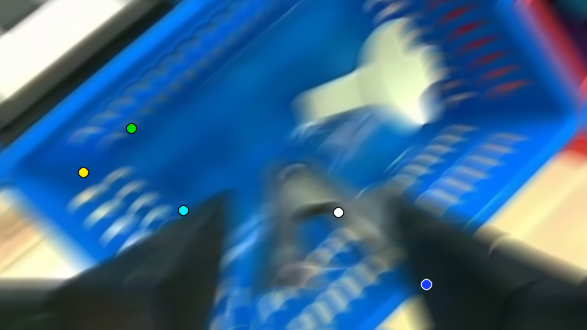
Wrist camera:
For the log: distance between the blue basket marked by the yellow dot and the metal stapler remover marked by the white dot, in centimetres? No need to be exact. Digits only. 8
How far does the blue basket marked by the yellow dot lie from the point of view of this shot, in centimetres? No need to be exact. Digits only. 11
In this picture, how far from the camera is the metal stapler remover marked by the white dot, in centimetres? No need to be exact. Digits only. 12
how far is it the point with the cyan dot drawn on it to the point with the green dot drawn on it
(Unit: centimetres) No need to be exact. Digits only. 4
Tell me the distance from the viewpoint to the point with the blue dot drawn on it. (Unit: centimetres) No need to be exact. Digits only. 9
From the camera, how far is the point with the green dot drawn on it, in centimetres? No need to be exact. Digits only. 14
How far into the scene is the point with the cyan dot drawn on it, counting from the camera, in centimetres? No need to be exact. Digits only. 16
